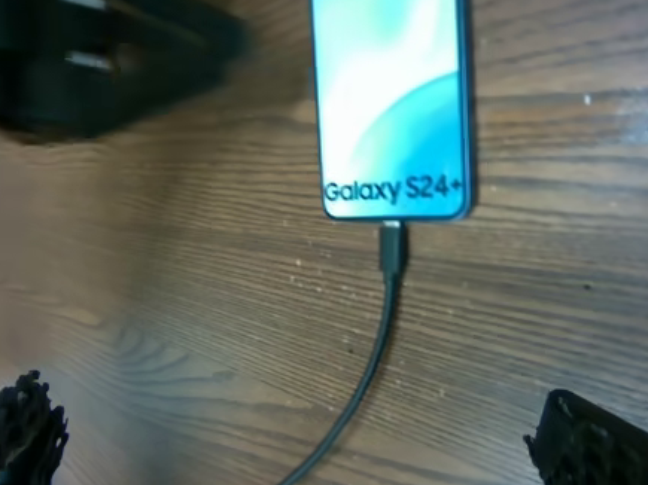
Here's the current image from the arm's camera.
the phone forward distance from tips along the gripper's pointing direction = 14 centimeters
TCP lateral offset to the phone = 4 centimeters to the right
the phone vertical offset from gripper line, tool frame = 4 centimeters up
